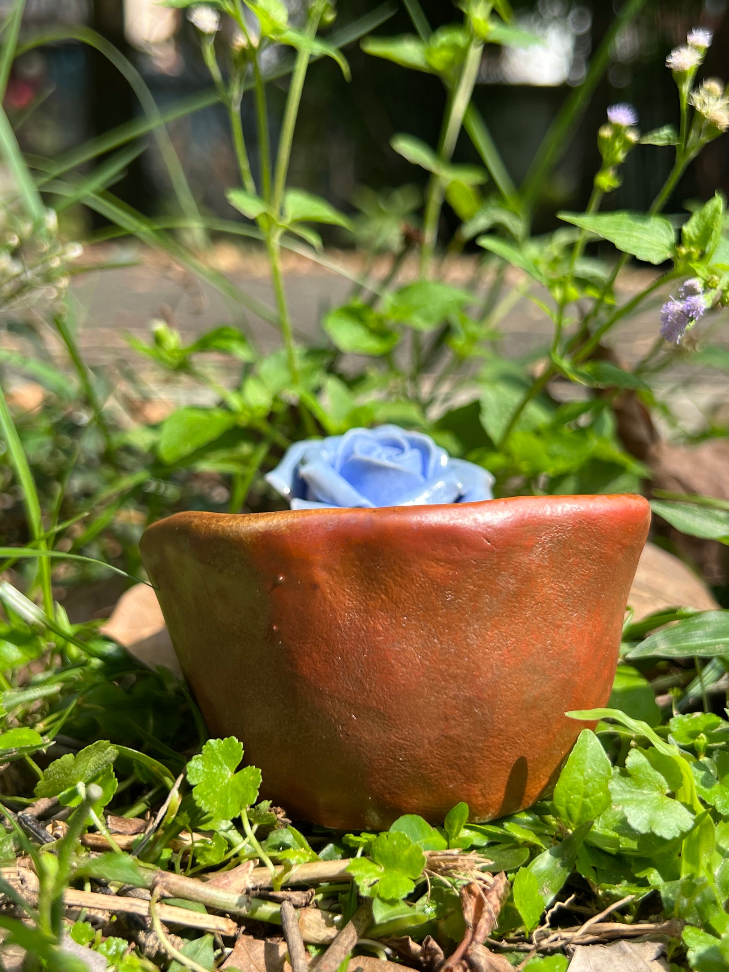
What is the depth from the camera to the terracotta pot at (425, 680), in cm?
11.9
